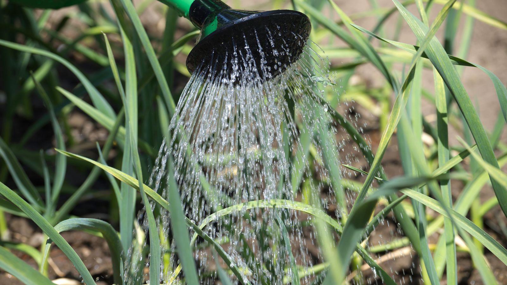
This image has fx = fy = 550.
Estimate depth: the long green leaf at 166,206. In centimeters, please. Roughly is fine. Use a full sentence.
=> The camera sees the long green leaf at 166,206 at a depth of 45cm.
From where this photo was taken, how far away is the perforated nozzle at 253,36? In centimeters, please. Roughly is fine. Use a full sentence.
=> The camera sees the perforated nozzle at 253,36 at a depth of 49cm.
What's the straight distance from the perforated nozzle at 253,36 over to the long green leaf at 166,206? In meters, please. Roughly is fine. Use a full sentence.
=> The straight-line distance between the perforated nozzle at 253,36 and the long green leaf at 166,206 is 0.17m.
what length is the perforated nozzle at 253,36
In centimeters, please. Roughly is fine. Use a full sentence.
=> The true length of the perforated nozzle at 253,36, not its pixel size, is 10cm.
